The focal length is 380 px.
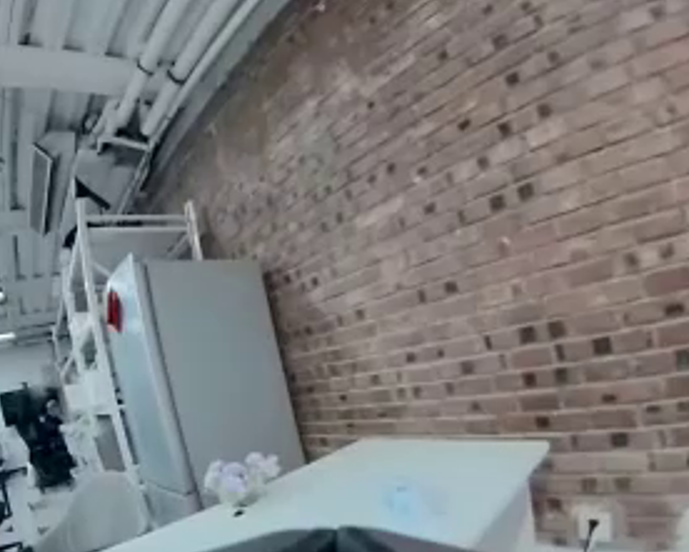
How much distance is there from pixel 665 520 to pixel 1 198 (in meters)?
4.43

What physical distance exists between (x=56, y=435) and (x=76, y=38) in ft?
15.69

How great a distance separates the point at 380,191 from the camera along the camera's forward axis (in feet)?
4.07

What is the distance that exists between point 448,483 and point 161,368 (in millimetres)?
984

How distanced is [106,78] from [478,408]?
240.2 centimetres

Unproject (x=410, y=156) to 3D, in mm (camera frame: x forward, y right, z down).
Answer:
(1158, 202, -372)

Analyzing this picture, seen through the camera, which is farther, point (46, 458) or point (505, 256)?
point (46, 458)

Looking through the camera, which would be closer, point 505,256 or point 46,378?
point 505,256

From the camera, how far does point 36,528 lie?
1.87 metres

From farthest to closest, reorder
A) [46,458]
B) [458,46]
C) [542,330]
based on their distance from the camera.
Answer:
[46,458] > [458,46] > [542,330]

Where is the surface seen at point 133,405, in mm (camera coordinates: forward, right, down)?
(1347, -858, 502)

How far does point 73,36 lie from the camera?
165.3 centimetres

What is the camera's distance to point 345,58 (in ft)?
4.35

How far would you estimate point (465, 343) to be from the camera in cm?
104.1

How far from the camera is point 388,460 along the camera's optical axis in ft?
2.89

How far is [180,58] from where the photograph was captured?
5.414ft

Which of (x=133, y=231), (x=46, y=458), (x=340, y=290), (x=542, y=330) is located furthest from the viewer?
(x=46, y=458)

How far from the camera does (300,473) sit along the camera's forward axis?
3.016 feet

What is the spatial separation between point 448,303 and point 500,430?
0.40m

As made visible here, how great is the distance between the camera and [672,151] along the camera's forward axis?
68.1cm

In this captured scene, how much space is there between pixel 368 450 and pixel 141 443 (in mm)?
983

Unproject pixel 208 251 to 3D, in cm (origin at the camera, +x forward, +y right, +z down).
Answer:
(207.7, -76.2, -15.3)

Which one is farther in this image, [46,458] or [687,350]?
[46,458]
